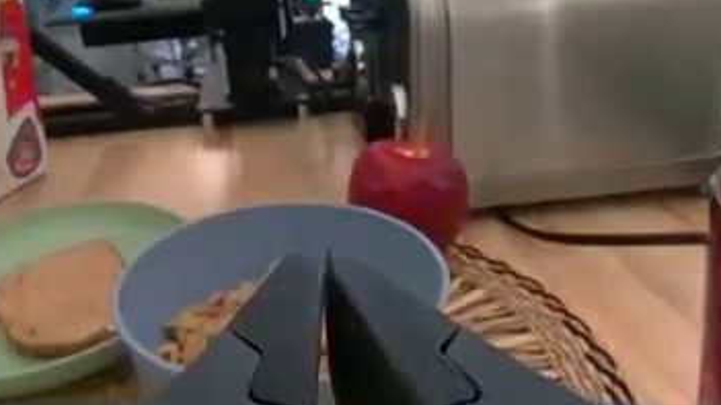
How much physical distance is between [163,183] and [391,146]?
27.3cm

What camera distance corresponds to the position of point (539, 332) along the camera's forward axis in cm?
37.0

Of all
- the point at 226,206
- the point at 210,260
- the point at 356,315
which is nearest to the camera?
the point at 356,315

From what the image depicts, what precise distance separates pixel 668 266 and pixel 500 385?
0.43 m

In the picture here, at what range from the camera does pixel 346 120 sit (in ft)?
2.40

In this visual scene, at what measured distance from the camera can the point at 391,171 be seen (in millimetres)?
385

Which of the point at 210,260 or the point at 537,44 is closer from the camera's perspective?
the point at 210,260

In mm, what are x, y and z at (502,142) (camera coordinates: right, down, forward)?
(98, -43, 488)

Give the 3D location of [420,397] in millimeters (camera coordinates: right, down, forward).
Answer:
(5, 18, 63)

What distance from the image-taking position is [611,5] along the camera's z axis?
0.47 m

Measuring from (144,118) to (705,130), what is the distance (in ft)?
1.75

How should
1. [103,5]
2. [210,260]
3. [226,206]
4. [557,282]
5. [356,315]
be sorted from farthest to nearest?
1. [103,5]
2. [226,206]
3. [557,282]
4. [210,260]
5. [356,315]

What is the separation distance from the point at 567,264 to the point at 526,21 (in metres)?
0.16

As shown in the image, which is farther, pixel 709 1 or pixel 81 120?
pixel 81 120

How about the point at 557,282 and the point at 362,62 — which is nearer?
the point at 557,282

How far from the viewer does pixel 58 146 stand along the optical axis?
0.69 metres

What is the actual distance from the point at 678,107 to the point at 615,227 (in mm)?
97

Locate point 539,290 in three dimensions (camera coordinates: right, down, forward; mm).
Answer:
(98, 49, 397)

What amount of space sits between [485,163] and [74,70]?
0.46m

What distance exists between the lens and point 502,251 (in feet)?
1.55

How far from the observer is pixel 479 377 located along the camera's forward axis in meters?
0.07

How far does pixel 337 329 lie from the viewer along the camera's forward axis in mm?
89

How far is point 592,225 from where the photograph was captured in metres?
0.50
